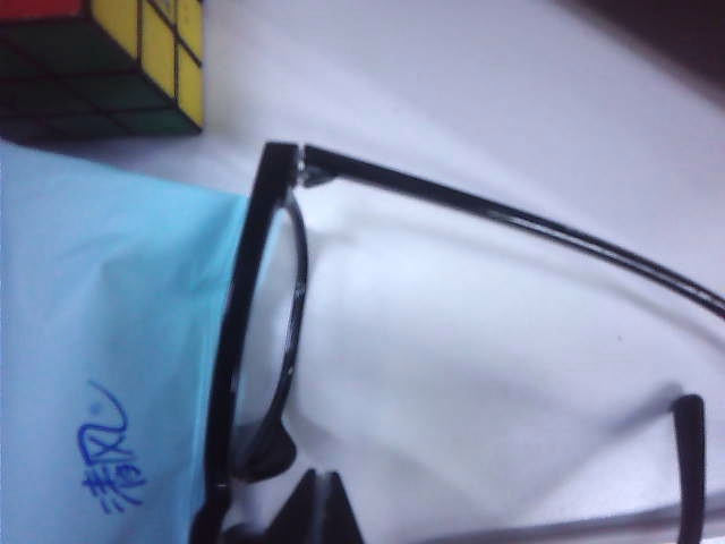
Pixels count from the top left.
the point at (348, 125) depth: 0.145 metres
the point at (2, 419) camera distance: 0.103 metres
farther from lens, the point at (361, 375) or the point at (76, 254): the point at (361, 375)
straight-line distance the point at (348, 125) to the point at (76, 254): 0.076 metres
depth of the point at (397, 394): 0.138 metres
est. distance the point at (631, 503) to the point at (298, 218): 0.115 metres
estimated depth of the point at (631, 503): 0.133 metres
